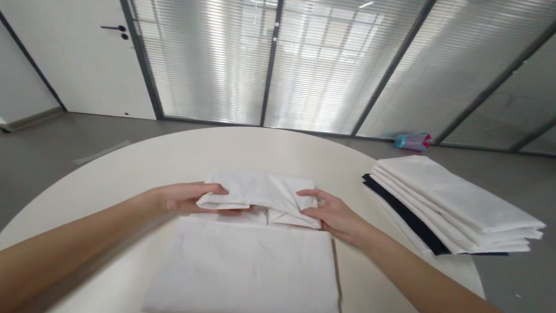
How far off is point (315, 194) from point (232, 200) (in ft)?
0.514

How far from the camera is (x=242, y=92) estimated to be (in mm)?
4636

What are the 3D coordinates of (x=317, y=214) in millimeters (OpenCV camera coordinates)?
(67, 132, 341)

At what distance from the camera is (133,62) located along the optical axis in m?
1.756

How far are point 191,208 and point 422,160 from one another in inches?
19.28

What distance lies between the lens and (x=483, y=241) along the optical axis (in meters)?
0.288

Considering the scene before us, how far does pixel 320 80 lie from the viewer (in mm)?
6644

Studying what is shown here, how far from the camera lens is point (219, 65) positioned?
3.754 meters

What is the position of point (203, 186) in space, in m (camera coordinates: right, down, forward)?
(-0.123, 0.066, 0.331)

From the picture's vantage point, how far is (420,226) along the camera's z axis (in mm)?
359

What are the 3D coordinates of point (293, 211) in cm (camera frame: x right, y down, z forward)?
(2.8, 13.0, 35.7)

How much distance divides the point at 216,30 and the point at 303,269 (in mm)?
4053

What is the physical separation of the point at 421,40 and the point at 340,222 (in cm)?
410.3

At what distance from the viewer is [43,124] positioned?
1783 millimetres

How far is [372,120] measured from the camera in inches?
96.92

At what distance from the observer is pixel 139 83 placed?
6.240 ft
